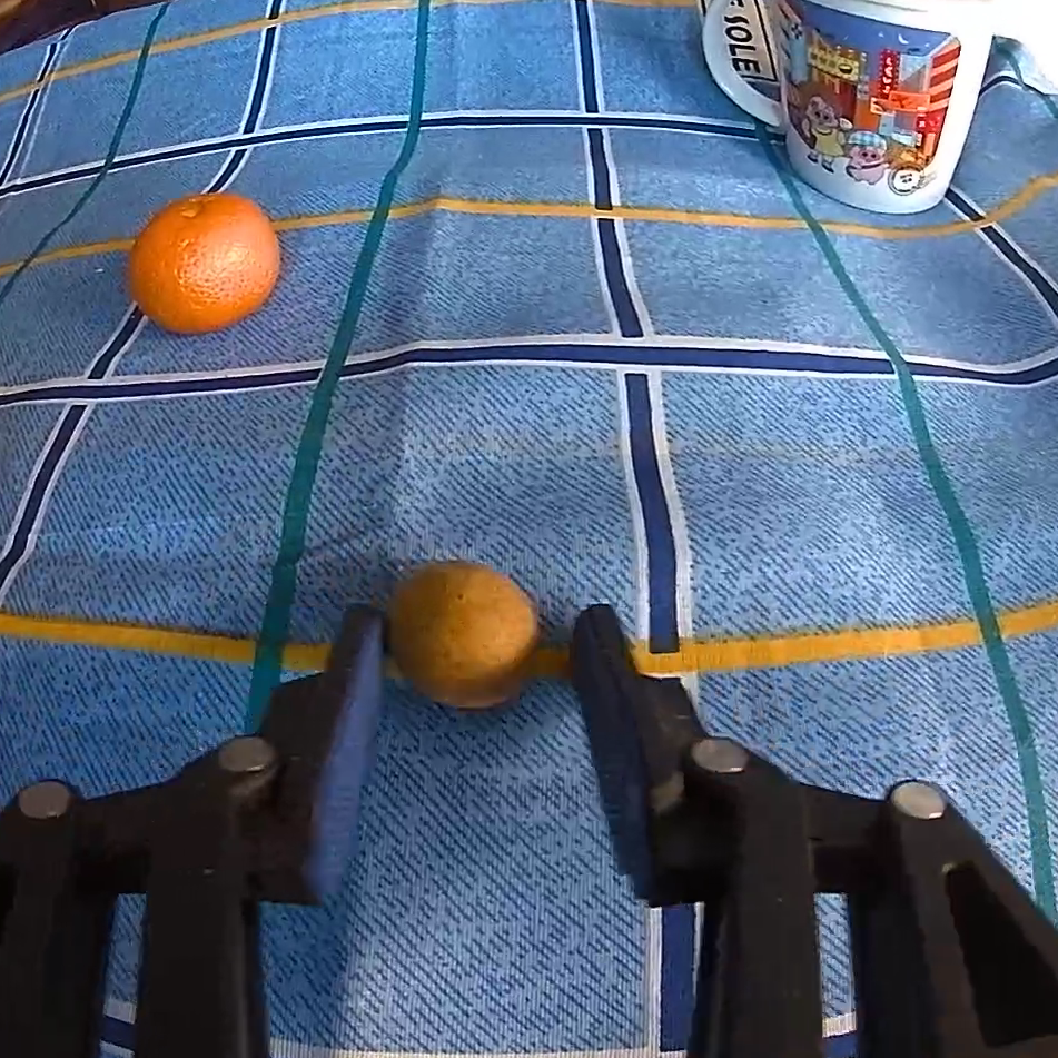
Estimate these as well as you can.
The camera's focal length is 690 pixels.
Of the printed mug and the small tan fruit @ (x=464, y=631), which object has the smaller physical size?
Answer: small tan fruit
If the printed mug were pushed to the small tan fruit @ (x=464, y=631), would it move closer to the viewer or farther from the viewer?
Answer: closer
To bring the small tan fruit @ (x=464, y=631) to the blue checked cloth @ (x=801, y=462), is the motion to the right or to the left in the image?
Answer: right
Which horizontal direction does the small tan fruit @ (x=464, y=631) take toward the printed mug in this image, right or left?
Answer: right
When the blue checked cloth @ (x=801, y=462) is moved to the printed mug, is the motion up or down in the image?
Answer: up
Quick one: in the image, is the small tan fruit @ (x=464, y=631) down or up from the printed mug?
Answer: down
